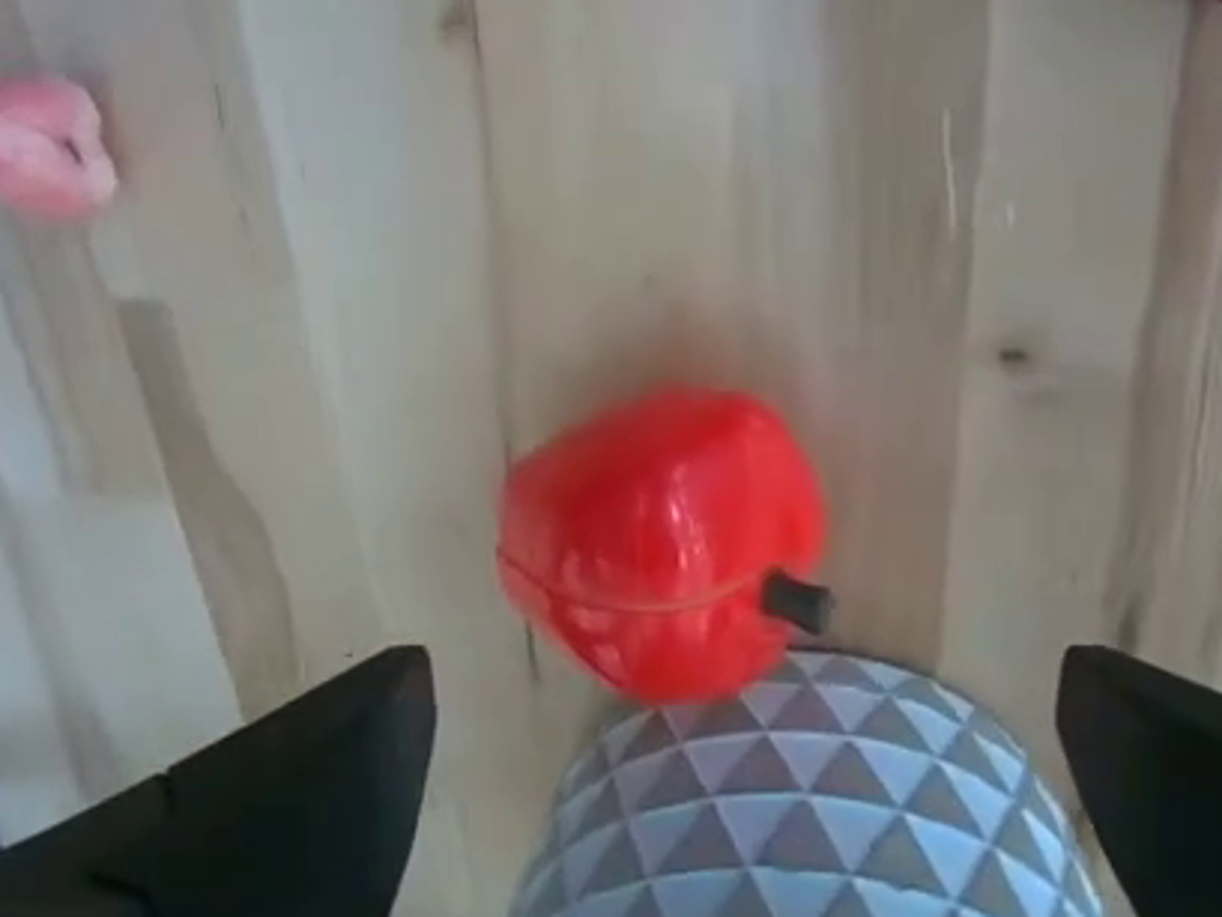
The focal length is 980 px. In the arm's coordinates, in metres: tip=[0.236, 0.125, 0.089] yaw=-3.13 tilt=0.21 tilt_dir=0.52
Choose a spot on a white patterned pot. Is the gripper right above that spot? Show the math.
White patterned pot: pixel (778, 858)
Going straight down, the gripper lands at: (829, 401)
Gap right in the picture ≈ -0.001 m
Gap up in the picture ≈ -0.056 m
Picture right, in the arm's axes = (cos(yaw), sin(yaw)) = (cos(-3.13), sin(-3.13)) = (-1.000, -0.012)
Picture up, in the arm's axes = (-sin(yaw), cos(yaw)) = (0.012, -1.000)
Move = gap right × picture right + gap up × picture up = -0.001 × (-1.000, -0.012) + (-0.056) × (0.012, -1.000) = (0.000, 0.056) m
New position = tip + move = (0.236, 0.125) + (0.000, 0.056) = (0.236, 0.181) m
Distance to move = √(0.000² + 0.056²) = 0.056 m
Lined up (within 0.02 m)? 0.056 ≥ 0.02, so no
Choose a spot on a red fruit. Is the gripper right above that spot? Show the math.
Red fruit: pixel (643, 557)
Going straight down, the gripper lands at: (829, 401)
Gap right in the picture ≈ -0.026 m
Gap up in the picture ≈ -0.013 m
Picture right, in the arm's axes = (cos(yaw), sin(yaw)) = (cos(-3.13), sin(-3.13)) = (-1.000, -0.012)
Picture up, in the arm's axes = (-sin(yaw), cos(yaw)) = (0.012, -1.000)
Move = gap right × picture right + gap up × picture up = -0.026 × (-1.000, -0.012) + (-0.013) × (0.012, -1.000) = (0.026, 0.013) m
New position = tip + move = (0.236, 0.125) + (0.026, 0.013) = (0.262, 0.138) m
Distance to move = √(0.026² + 0.013²) = 0.029 m
Lined up (within 0.02 m)? 0.029 ≥ 0.02, so no
